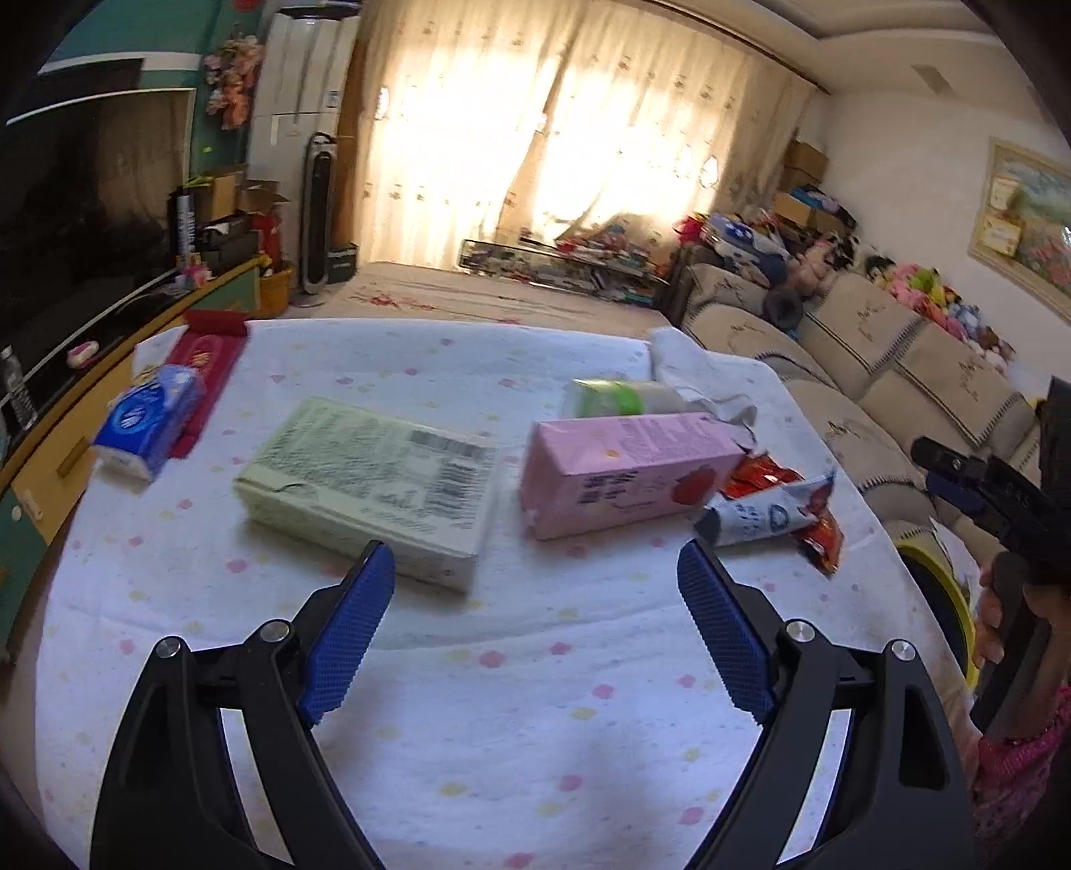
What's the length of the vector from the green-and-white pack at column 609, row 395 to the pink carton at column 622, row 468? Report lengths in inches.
I get 2.7 inches.
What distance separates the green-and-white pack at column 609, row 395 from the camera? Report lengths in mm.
Around 240 millimetres.
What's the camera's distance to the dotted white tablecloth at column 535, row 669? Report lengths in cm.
The camera is 14.7 centimetres from the dotted white tablecloth at column 535, row 669.
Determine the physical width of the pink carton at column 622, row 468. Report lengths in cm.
That'd be about 5.9 centimetres.
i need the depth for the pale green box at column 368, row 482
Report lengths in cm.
About 16.6 centimetres from the camera.
